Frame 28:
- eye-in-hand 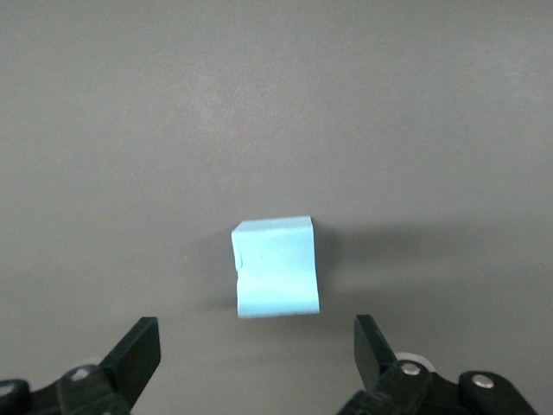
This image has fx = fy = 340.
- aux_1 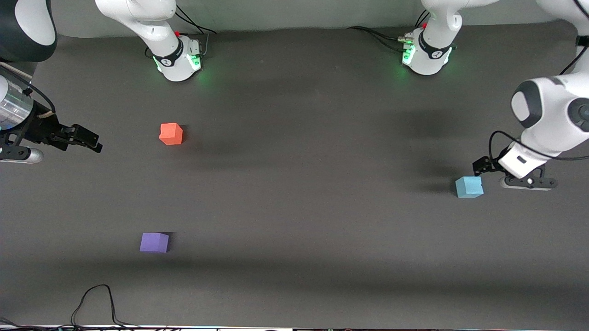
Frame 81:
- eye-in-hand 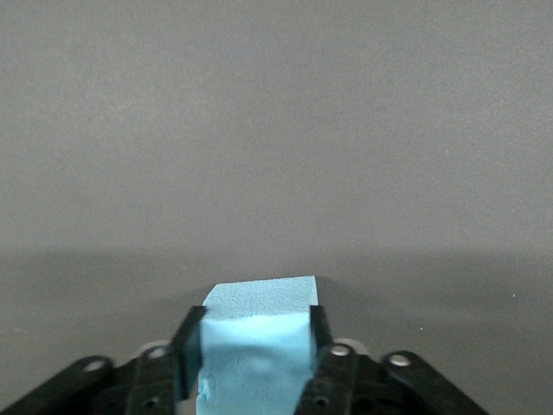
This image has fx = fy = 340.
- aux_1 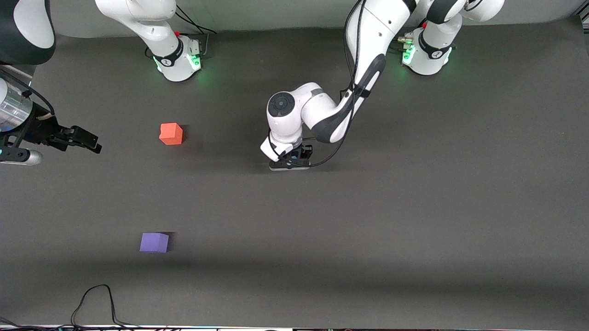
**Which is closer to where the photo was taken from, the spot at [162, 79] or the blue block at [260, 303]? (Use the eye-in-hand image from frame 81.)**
blue block at [260, 303]

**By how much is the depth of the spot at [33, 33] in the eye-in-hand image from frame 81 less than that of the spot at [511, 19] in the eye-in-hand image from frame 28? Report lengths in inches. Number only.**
3

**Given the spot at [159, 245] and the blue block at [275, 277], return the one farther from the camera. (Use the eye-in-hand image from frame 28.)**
spot at [159, 245]

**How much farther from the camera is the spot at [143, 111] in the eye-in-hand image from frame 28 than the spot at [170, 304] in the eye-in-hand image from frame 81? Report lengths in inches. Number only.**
3

